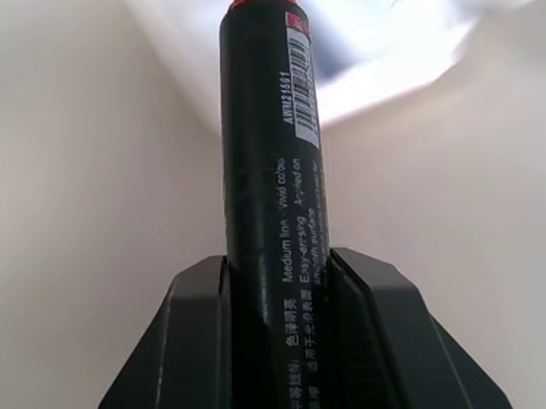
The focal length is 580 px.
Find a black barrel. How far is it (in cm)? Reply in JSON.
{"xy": [286, 405], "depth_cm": 7.6}
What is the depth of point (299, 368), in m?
0.077
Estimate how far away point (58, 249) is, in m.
0.144
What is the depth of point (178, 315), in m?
0.070
